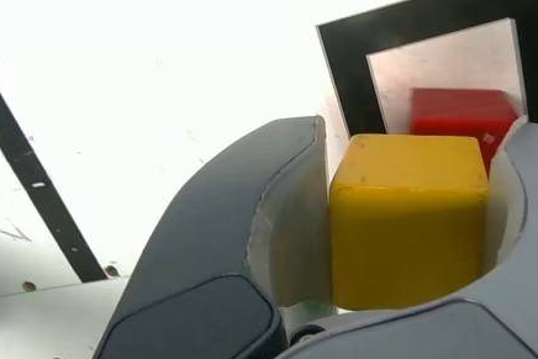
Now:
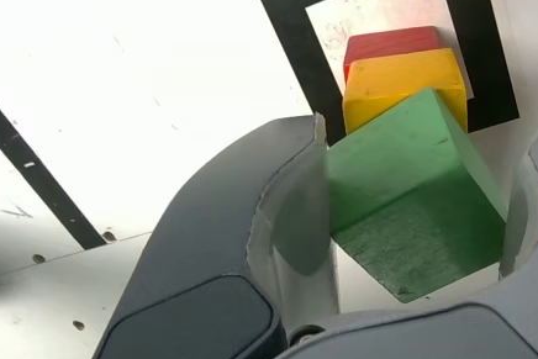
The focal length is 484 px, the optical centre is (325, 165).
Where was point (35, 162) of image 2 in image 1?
[45, 182]
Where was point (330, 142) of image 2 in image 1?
hidden
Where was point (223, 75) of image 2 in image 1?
[267, 115]
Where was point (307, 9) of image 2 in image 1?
[369, 56]
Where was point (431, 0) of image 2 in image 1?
[501, 62]
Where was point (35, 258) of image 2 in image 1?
[25, 285]
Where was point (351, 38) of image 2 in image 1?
[411, 92]
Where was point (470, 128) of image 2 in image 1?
hidden
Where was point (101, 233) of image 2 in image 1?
[104, 267]
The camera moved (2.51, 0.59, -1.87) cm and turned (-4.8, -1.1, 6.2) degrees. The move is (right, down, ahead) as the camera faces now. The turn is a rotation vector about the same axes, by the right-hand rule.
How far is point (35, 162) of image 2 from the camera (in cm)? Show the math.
Same point in image 1: (45, 182)
Lens distortion: small
Corrected for the turn = (45, 182) rotated by (4.8, 1.1, -6.2) degrees = (59, 171)
Disparity in x = 59 − 35 = 24 px
Pixels from centre = 59 − 325 = -266 px
Depth = (focal length × move right − pixels from centre × move ahead) ÷ disparity = (484 × 2.51 − (-266) × (-1.87)) ÷ 24 = (1214.84 − 497.42) ÷ 24 = 717.42 ÷ 24 = 29.9 cm
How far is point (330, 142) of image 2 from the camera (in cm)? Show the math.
Same point in image 1: hidden, so can't triangulate
Estimated depth ≈ 25.9 cm
